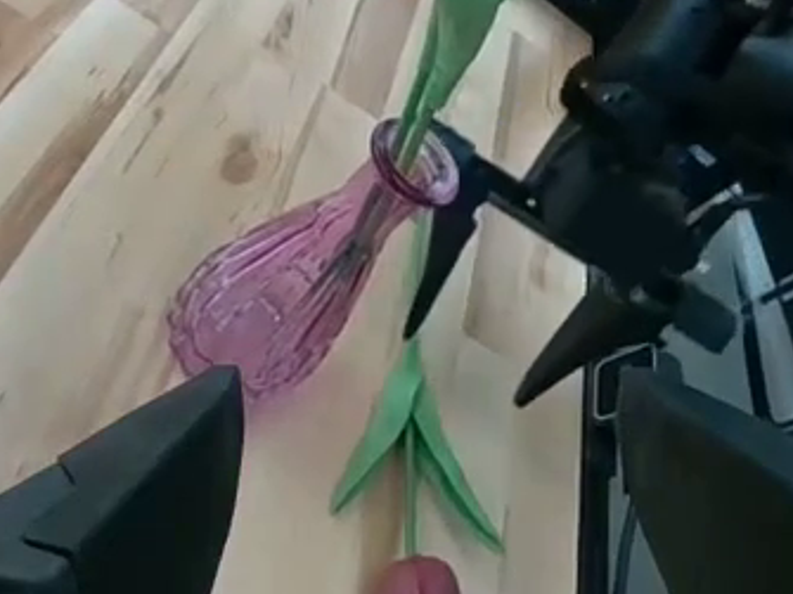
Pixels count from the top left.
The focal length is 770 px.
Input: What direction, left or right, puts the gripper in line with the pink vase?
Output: Left for the pink vase.
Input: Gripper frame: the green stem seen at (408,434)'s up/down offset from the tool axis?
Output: The green stem seen at (408,434) is 15.7 cm down.
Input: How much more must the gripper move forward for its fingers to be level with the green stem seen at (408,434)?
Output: Still 24.6 cm.
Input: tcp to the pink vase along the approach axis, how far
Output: About 18.4 cm.
